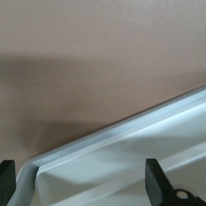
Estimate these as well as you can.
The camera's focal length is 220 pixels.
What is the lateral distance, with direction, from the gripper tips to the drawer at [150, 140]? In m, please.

Looks like 0.068 m right.

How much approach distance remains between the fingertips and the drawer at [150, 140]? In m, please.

0.064 m.

